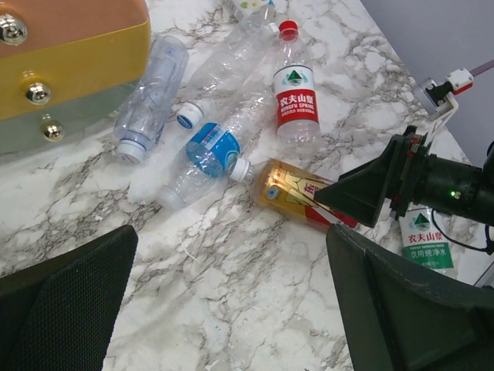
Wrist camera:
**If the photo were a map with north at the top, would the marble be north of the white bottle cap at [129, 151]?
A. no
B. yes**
A

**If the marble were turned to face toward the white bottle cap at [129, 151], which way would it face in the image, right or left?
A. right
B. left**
B

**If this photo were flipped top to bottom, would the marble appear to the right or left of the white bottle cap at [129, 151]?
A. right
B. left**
A

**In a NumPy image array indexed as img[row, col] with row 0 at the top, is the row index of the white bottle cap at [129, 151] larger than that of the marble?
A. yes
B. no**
B

